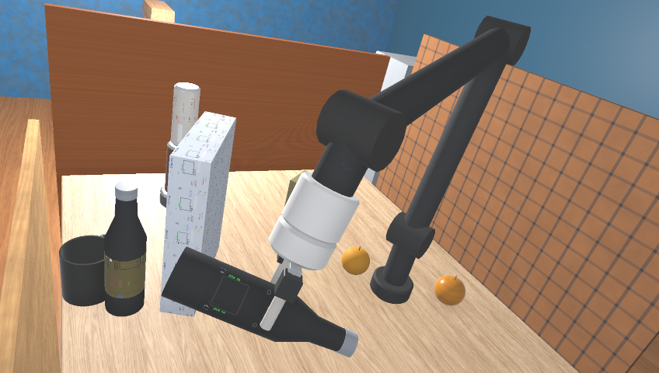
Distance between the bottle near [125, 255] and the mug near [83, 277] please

Around 94 millimeters.

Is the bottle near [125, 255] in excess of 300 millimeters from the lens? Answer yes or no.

Yes.

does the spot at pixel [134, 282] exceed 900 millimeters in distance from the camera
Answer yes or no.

No.

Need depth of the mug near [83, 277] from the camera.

Roughly 666 millimeters from the viewpoint.

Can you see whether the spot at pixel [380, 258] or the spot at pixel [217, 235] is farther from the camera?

The spot at pixel [380, 258] lies farther out.

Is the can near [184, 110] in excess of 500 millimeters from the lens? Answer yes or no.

Yes.

